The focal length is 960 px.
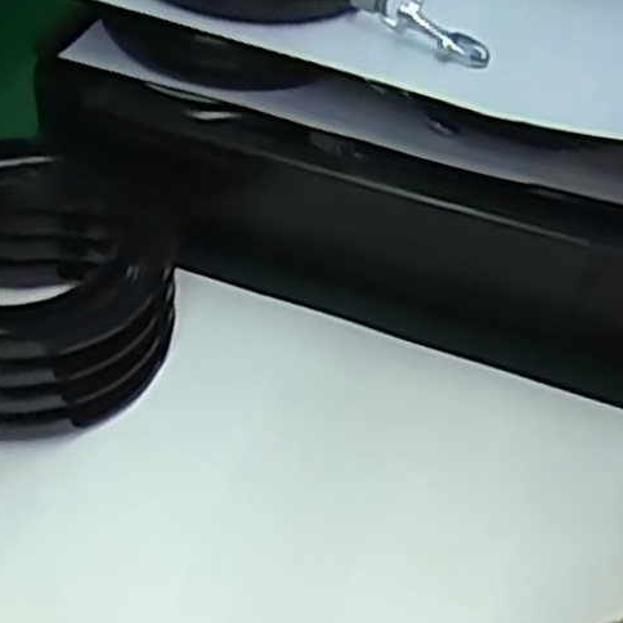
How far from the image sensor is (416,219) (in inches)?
17.05

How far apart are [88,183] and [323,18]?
0.138m

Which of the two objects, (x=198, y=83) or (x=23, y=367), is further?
(x=198, y=83)

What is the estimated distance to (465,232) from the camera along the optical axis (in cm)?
43.0

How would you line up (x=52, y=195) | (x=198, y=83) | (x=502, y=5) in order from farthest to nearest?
(x=502, y=5) > (x=198, y=83) > (x=52, y=195)

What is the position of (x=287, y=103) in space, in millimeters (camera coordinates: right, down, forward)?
(-11, -100, 458)

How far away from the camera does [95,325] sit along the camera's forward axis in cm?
37.6

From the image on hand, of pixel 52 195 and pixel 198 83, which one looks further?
pixel 198 83

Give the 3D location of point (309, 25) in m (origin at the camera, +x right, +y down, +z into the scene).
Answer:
(-0.001, -0.136, 0.450)

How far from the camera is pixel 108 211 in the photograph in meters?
0.422

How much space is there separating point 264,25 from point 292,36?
0.054ft

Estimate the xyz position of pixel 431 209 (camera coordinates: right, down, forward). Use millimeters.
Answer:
(53, -45, 424)

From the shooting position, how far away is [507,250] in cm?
43.4

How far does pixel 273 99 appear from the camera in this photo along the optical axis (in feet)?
1.505

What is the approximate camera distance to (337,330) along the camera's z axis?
1.533 ft

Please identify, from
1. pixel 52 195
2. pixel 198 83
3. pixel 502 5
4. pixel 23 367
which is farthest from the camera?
pixel 502 5

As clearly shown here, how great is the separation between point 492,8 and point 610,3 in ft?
0.217

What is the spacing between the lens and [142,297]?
1.261ft

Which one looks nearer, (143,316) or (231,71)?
(143,316)

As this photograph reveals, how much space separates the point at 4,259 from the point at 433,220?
0.195 meters

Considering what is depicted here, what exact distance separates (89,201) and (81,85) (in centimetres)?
6.2

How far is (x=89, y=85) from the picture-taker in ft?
1.453

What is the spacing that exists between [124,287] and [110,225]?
3.4 cm
